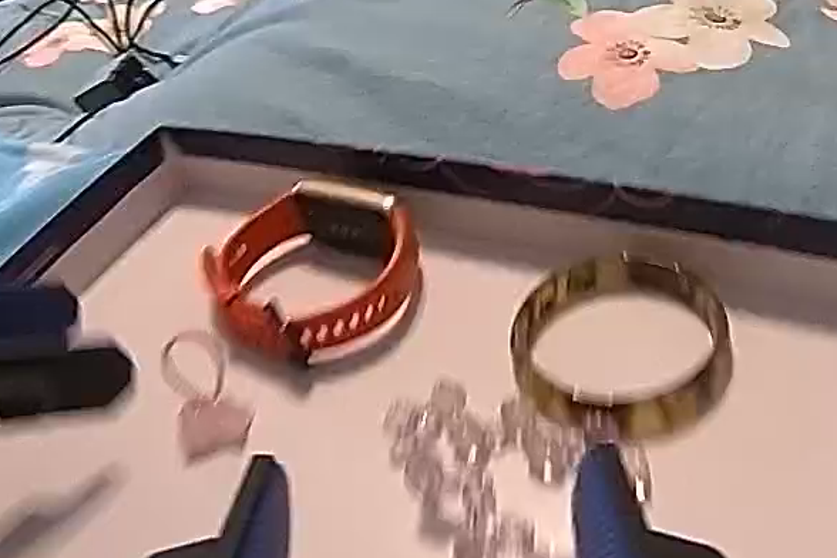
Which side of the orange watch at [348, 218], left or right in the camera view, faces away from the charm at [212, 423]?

right

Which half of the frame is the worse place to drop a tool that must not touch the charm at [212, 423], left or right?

left

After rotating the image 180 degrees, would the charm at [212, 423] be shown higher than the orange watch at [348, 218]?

yes

